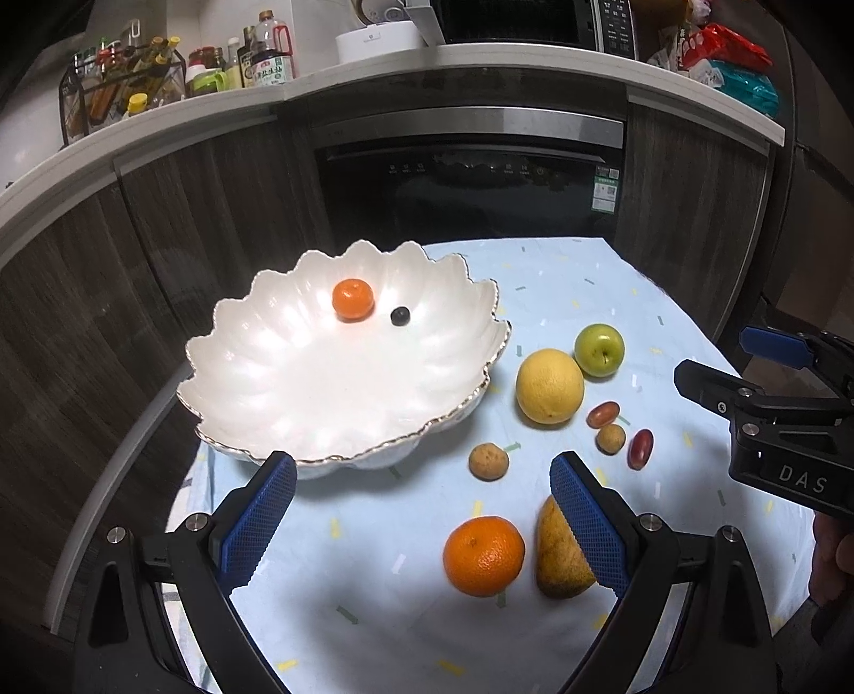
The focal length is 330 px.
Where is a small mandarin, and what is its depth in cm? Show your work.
Location: (351, 294)
Edges: (353, 278), (353, 320)
Apparent size = 320 − 278 = 42 px
True size ≈ 4.5 cm
Distance = focal length × true size ÷ apparent size = 330 × 4.5 ÷ 42 = 35.4 cm
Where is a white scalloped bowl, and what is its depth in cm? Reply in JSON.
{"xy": [315, 386], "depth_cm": 28.9}
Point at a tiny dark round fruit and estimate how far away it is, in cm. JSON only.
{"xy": [401, 314], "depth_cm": 33.5}
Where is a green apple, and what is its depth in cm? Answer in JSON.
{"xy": [600, 348], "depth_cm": 25.1}
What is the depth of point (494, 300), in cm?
26.5
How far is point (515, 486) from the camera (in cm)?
21.0
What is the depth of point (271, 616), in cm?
14.7
